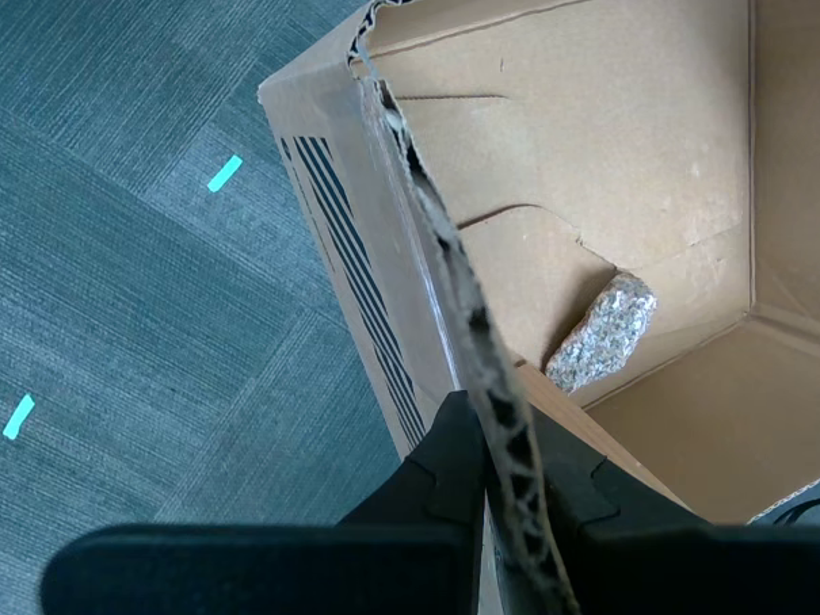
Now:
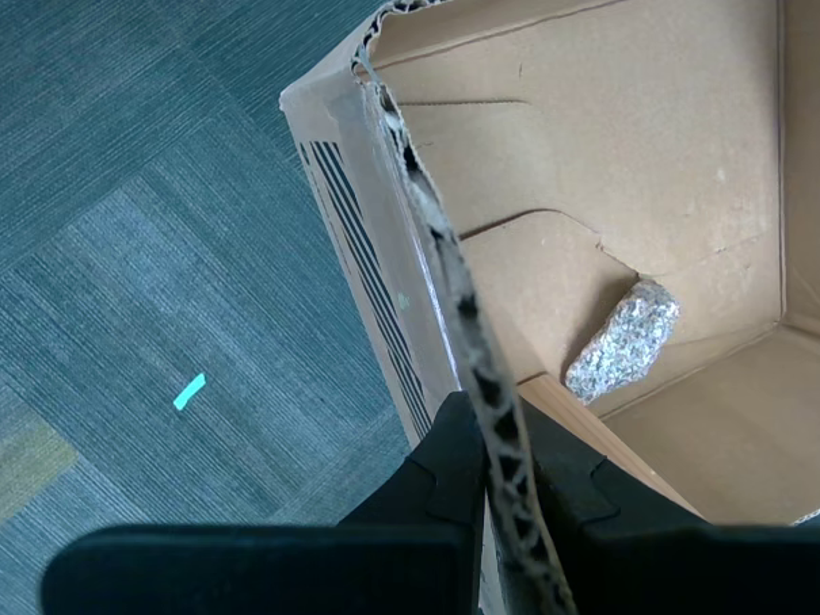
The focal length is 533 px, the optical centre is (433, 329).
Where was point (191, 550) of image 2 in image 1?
on the gripper
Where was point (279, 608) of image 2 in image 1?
on the gripper
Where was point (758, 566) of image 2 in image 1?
on the gripper
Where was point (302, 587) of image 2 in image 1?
on the gripper
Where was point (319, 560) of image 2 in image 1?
on the gripper
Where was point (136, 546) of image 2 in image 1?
on the gripper
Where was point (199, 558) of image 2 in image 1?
on the gripper
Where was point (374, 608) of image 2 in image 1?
on the gripper
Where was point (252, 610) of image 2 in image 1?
on the gripper
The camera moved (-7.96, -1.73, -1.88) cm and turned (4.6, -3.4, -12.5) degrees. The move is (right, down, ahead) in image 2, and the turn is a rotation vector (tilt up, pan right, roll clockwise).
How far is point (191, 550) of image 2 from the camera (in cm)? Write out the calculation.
Match in image 1: it moves with the camera, so can't triangulate
Depth ≈ 3.3 cm
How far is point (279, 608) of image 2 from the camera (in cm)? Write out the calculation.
Match in image 1: it moves with the camera, so can't triangulate
Depth ≈ 3.5 cm
